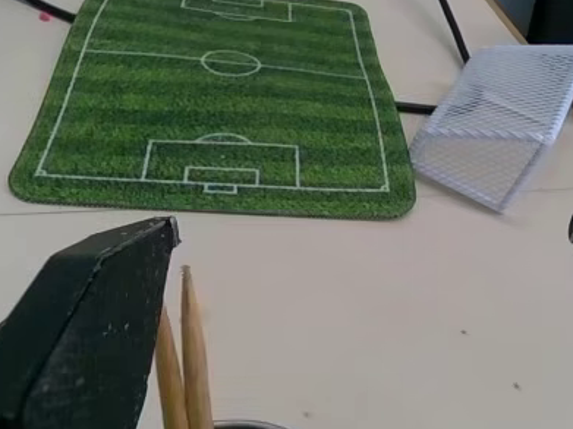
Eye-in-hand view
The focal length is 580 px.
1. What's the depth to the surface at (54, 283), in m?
about 0.073 metres
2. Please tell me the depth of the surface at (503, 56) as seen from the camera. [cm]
about 36.8 centimetres
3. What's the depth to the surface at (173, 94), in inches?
about 13.7 inches
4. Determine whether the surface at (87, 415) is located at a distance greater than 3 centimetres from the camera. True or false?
true
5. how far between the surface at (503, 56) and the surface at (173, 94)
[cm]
about 21.3 centimetres
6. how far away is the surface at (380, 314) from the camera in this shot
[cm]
about 26.5 centimetres
